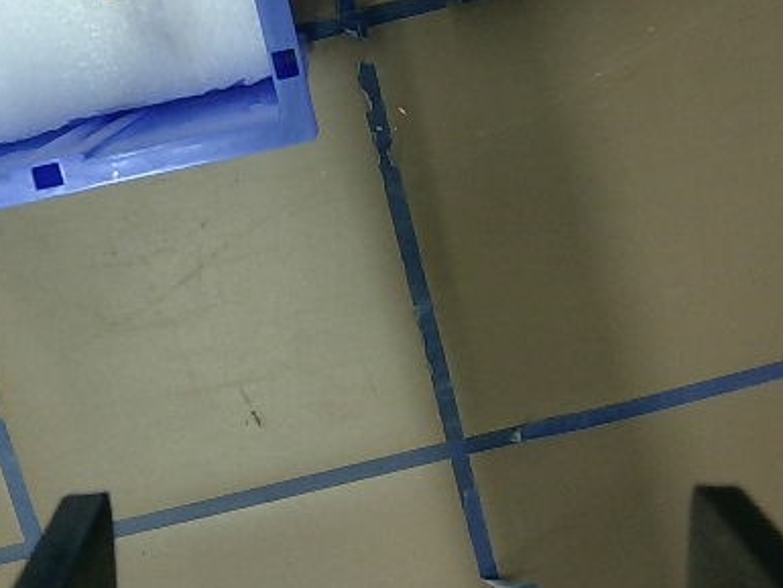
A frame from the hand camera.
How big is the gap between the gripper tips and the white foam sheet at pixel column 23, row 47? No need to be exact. Around 0.35 metres.
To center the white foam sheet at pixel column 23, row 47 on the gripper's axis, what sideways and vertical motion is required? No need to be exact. Left: 0.16 metres, up: 0.08 metres.
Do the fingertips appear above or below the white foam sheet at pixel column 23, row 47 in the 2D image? Below.
